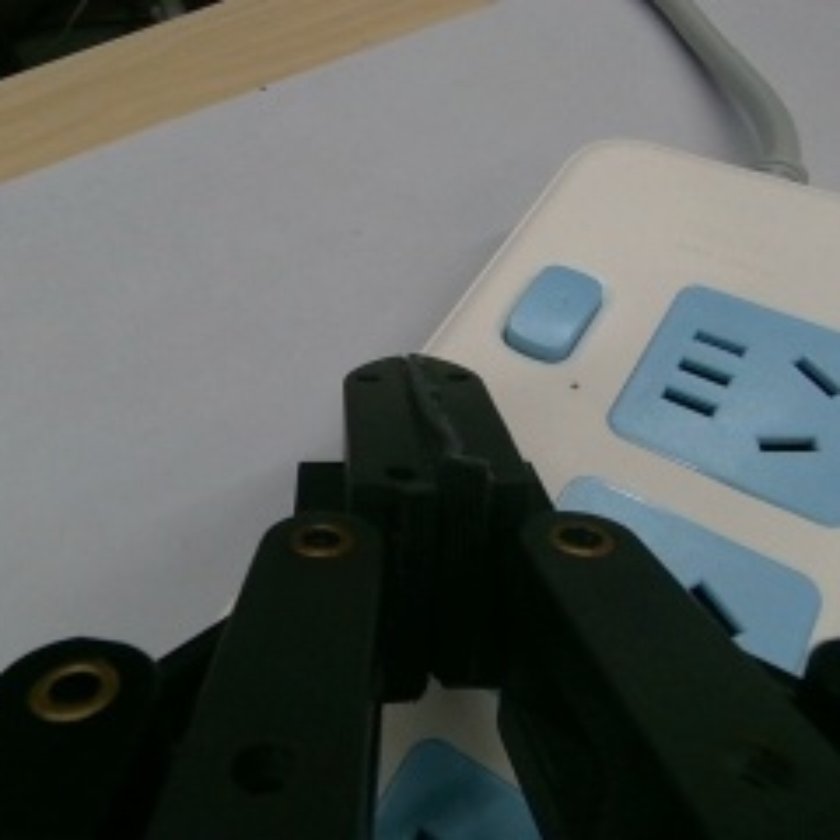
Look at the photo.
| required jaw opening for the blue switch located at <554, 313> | 1.2 centimetres |
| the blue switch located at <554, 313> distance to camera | 12.3 centimetres |
